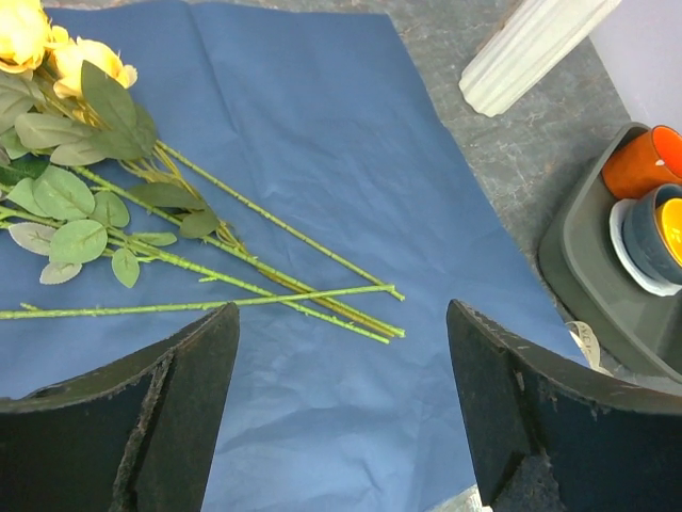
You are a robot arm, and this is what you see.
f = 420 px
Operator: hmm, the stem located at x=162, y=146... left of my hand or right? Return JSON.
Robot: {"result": "left"}
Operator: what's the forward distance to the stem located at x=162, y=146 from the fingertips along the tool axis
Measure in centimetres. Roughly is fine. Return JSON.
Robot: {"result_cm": 24}
